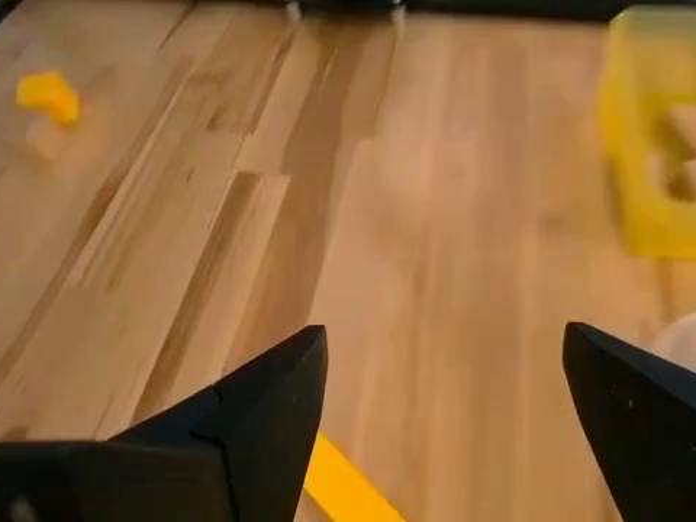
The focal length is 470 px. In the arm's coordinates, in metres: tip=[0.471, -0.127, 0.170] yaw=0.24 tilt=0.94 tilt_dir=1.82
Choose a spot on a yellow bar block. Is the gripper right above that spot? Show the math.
Yellow bar block: at (47, 94)
Spot straight below the gripper: (428, 473)
Error right in the image ≈ -0.305 m
Error up in the image ≈ 0.277 m
Image right, in the arm's axes = (cos(yaw), sin(yaw)) = (cos(0.24), sin(0.24)) = (0.971, 0.238)
Image up, in the arm's axes = (-sin(yaw), cos(yaw)) = (-0.238, 0.971)
Move = error right · image right + error up · image up = -0.305 · (0.971, 0.238) + 0.277 · (-0.238, 0.971) = (-0.362, 0.196) m
Target = tip + move = (0.471, -0.127) + (-0.362, 0.196) = (0.109, 0.069) m
Length of the move = √((-0.362)² + 0.196²) = 0.412 m
Lined up (within 0.02 m)? 0.412 ≥ 0.02, so no
